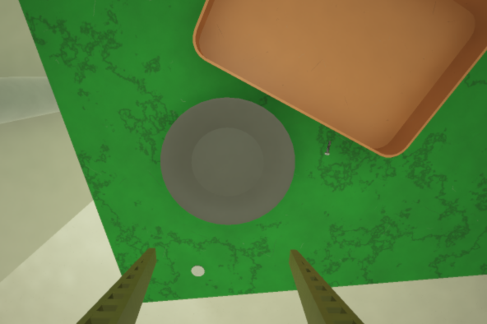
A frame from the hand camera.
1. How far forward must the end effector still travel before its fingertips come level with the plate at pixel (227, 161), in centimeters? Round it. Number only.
16
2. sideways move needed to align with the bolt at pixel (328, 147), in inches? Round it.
right 5
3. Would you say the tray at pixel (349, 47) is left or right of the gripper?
right
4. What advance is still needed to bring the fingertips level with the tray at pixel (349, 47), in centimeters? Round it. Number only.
15
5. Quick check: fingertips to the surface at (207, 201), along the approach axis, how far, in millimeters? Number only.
156
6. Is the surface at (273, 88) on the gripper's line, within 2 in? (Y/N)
N.
